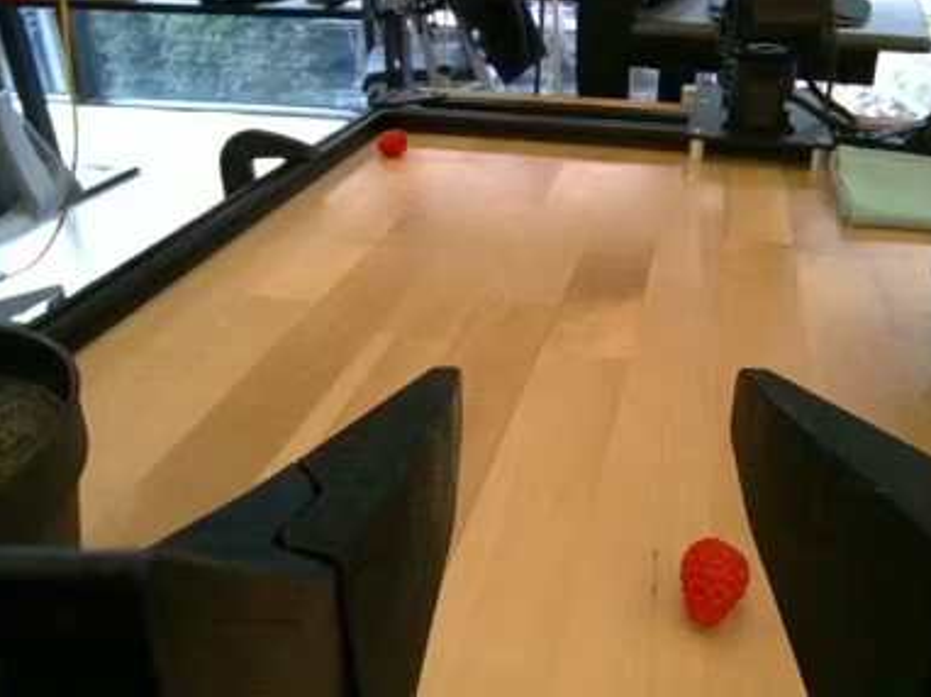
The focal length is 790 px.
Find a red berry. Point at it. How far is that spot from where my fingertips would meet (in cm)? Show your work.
Where the fingertips would meet: pixel (604, 404), depth ≈ 11.0 cm
Red berry: pixel (715, 573), depth ≈ 28.2 cm
Forward = object depth − fingertip depth = 28.2 − 11.0 = 17.2 cm
Right of the fingertips ≈ 5.6 cm
Down from the fingertips ≈ 9.1 cm
Total distance = √(forward² + right² + down²) = √(17.2² + 5.6² + 9.1²) = 20.2 cm
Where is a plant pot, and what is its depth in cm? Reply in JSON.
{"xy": [23, 510], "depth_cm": 21.9}
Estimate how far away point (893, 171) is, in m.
0.679
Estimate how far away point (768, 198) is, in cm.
67.2
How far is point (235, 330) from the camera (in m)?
0.465
